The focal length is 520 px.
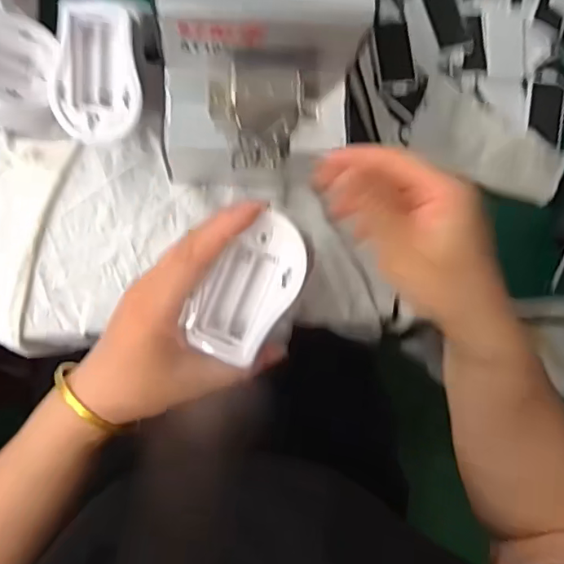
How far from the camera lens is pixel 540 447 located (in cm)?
34.9

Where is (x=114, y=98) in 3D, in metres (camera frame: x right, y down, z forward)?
(-0.119, -0.131, 0.359)

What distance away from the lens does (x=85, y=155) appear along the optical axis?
0.406m

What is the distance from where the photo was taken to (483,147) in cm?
43.7

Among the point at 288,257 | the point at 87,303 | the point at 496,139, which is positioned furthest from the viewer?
the point at 496,139

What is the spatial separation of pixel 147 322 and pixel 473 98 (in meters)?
0.326

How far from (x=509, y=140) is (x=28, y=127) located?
387mm

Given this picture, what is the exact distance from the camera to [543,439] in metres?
0.348

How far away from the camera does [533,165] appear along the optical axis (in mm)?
446

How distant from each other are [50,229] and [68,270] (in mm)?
36

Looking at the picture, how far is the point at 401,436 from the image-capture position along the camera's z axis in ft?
2.157

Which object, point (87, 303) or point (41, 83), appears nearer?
point (41, 83)

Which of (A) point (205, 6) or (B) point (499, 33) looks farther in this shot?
(B) point (499, 33)

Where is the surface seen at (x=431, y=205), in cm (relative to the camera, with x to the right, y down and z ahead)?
(8.0, -4.2, 29.0)

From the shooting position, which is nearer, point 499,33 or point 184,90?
point 184,90

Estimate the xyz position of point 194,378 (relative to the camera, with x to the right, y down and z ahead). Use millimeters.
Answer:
(-53, 57, 307)

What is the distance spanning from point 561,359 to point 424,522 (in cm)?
38.0

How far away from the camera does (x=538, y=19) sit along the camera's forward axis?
1.496ft

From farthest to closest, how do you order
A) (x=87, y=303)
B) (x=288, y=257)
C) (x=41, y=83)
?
(x=87, y=303) > (x=41, y=83) > (x=288, y=257)

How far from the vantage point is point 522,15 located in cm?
45.6

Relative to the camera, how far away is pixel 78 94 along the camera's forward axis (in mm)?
356

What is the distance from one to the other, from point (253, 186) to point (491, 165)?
0.195 meters

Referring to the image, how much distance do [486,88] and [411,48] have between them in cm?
7.1
